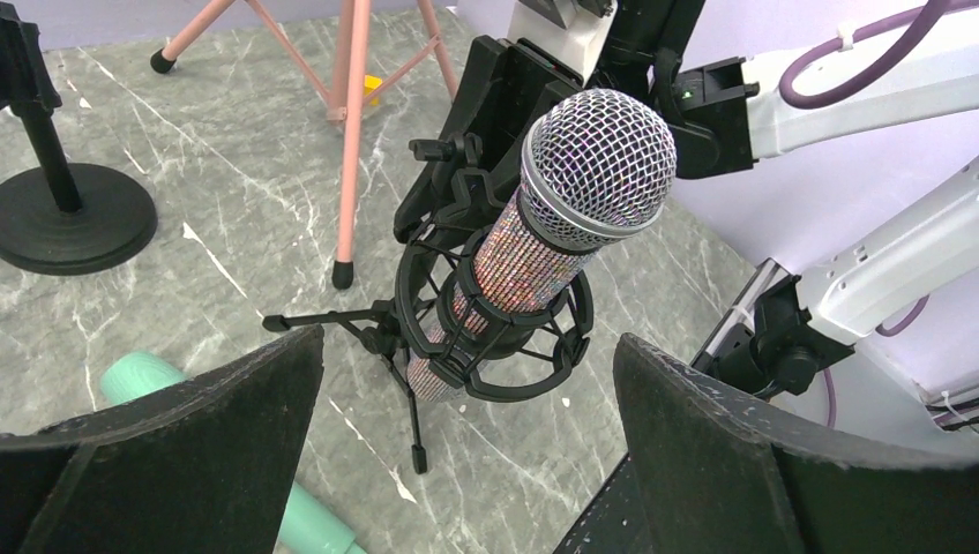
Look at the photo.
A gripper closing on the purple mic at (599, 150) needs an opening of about 4.2 centimetres.
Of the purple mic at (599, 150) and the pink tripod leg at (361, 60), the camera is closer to the purple mic.
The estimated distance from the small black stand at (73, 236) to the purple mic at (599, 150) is 44.3 centimetres.
